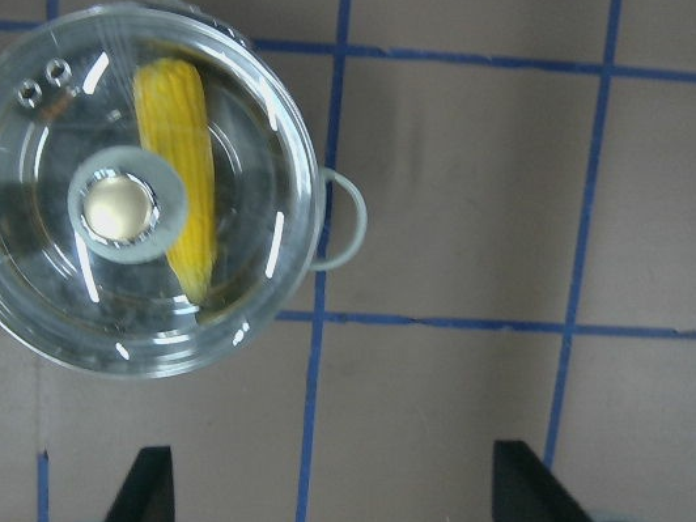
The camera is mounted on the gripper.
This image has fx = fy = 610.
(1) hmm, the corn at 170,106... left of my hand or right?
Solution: Pretty sure it's left.
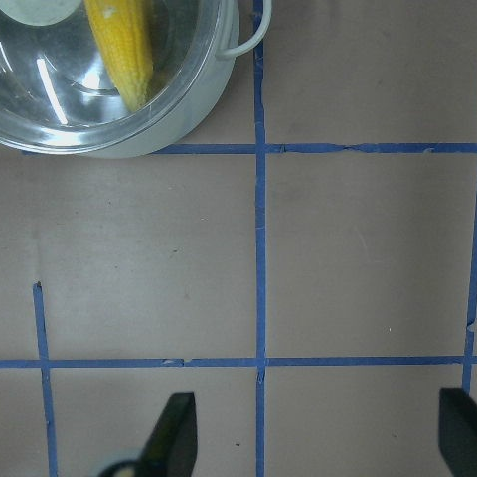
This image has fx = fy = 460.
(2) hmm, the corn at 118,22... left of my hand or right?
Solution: Pretty sure it's left.
